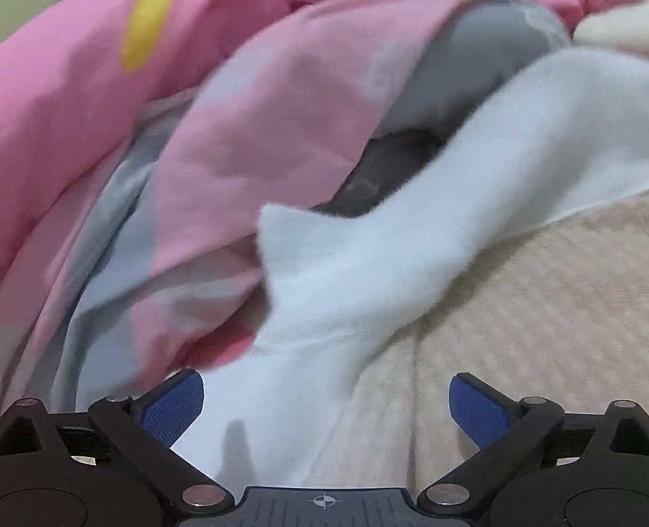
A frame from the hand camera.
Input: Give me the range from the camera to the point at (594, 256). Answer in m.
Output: Estimated at 0.199 m.
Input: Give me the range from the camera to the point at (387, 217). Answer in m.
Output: Estimated at 0.229 m.
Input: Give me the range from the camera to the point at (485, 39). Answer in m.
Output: Estimated at 0.210 m.
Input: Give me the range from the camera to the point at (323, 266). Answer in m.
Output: Estimated at 0.214 m.
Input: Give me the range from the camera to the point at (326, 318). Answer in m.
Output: Estimated at 0.197 m.
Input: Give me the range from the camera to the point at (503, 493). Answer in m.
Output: Estimated at 0.059 m.
